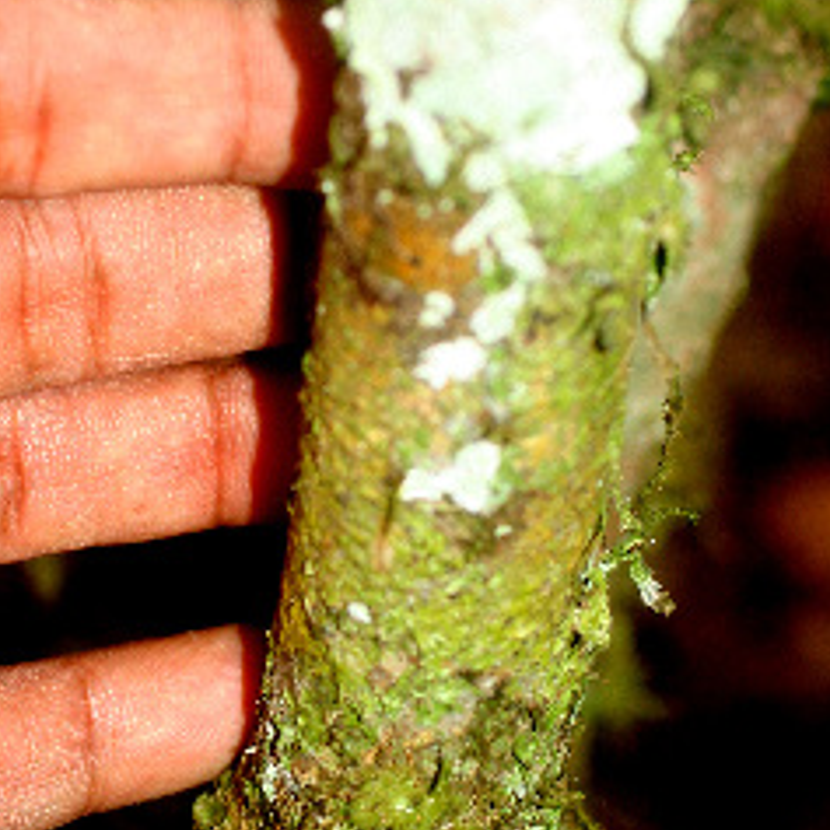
Q1. What's the distance to the whitish lichen crust near (509, 50) from the camera position?
(A) 0.19 m (B) 0.12 m
A1. (B) 0.12 m

Q2. What's the distance to pixel (579, 176) from the camera position?
(A) 0.13 m (B) 0.08 m
A2. (A) 0.13 m

Q3. What's the distance to pixel (26, 485) from the camera position?
(A) 0.20 m (B) 0.35 m (C) 0.12 m (D) 0.59 m
A3. (A) 0.20 m

